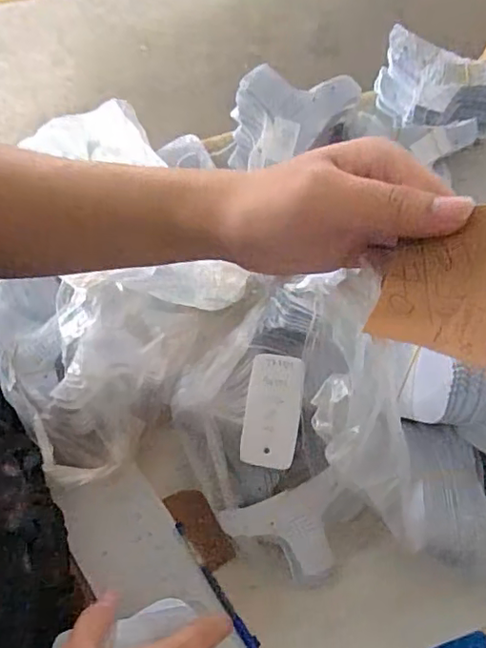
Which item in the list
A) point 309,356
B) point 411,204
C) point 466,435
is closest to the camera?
point 411,204

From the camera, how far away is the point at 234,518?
50.4cm

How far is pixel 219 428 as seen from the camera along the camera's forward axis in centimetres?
52.9

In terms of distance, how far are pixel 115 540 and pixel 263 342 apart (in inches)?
9.63

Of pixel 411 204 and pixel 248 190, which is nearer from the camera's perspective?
pixel 411 204

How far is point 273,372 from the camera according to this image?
0.52 meters

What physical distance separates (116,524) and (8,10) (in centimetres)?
203.1

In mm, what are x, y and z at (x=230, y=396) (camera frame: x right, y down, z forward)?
(-11, 72, 535)

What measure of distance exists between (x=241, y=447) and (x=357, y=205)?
32.4 cm

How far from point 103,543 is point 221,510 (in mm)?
127

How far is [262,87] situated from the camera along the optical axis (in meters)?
0.56

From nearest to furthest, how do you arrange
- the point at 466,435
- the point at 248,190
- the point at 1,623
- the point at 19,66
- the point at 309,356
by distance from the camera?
1. the point at 248,190
2. the point at 1,623
3. the point at 466,435
4. the point at 309,356
5. the point at 19,66

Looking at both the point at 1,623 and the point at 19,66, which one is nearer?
the point at 1,623

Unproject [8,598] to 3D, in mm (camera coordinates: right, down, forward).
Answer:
(-156, 183, 356)

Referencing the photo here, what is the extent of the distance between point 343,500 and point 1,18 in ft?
6.67

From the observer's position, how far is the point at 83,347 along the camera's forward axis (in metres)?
0.53

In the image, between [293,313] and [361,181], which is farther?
[293,313]

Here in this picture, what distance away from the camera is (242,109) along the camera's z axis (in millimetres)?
584

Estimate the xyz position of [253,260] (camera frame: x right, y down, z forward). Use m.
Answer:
(0.007, -0.031, 0.303)

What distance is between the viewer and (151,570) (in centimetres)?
52.7

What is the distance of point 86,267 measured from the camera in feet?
1.17

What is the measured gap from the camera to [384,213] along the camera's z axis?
0.24 m

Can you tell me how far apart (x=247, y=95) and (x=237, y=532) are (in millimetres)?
409
